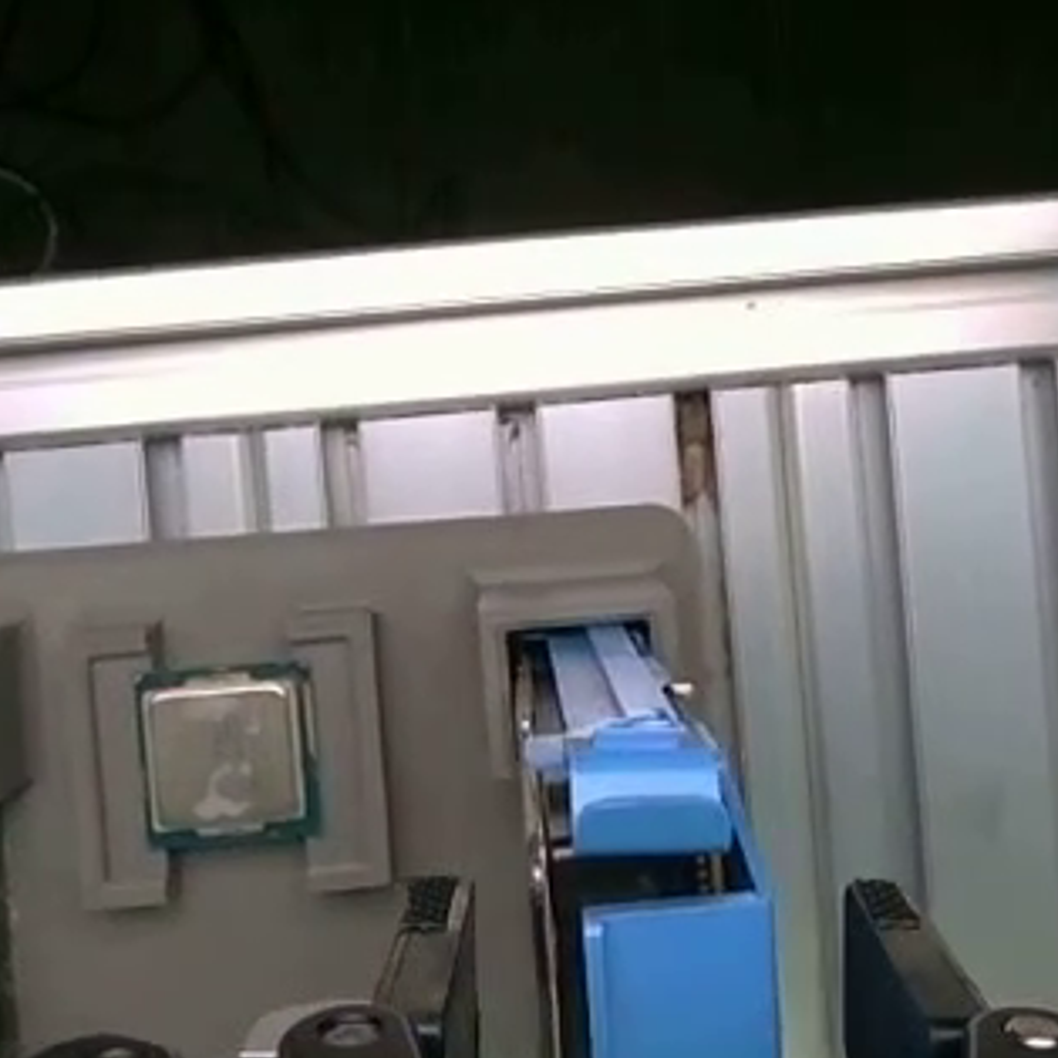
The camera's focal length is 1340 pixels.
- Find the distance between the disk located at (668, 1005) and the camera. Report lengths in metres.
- 0.142 metres.
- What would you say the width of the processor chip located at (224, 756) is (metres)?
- I'd say 0.035 metres.
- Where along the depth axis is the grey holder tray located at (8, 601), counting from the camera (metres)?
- Roughly 0.288 metres.
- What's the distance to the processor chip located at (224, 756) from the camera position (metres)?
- The processor chip located at (224, 756) sits about 0.279 metres away.
